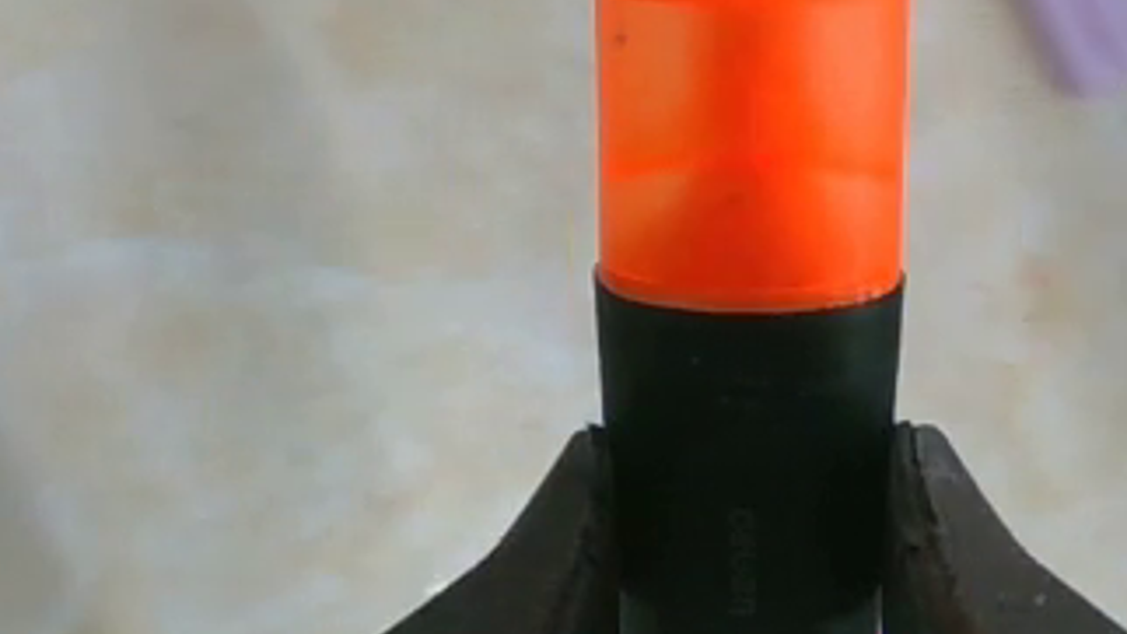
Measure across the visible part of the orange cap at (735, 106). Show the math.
Physical size ≈ 2.6 cm
Endpoints: (600, 106), (904, 106)
Size in the image = 904 - 600 = 304 px
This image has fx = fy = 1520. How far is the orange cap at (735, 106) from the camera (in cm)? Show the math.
Distance from the camera = focal length * physical size / size in the image = 1520 * 2.6 / 304 = 13.0 cm
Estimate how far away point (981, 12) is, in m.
0.35
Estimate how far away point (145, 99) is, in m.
0.24
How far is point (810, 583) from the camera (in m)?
0.14
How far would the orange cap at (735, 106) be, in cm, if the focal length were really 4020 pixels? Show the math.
Distance from the camera = focal length * physical size / size in the image = 4020 * 2.6 / 304 = 34.4 cm
